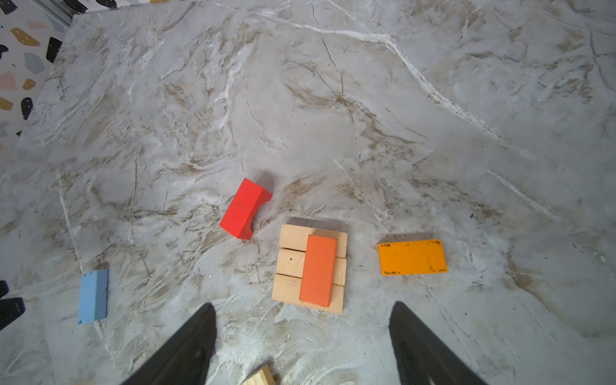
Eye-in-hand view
Q1. Check the length of the yellow-orange block located at column 412, row 257. Measure in cm.
A1. approx. 5.9 cm

Q2. Where along the depth axis is the red arched block located at column 244, row 208, counting from the camera? Measure in cm.
A2. approx. 24.6 cm

Q3. The dark orange block located at column 318, row 269 from the yellow-orange block located at column 412, row 257, distance? Measure in cm.
A3. approx. 9.1 cm

Q4. Compute the depth of the dark orange block located at column 318, row 269 in camera coordinates. Measure in cm.
A4. approx. 21.2 cm

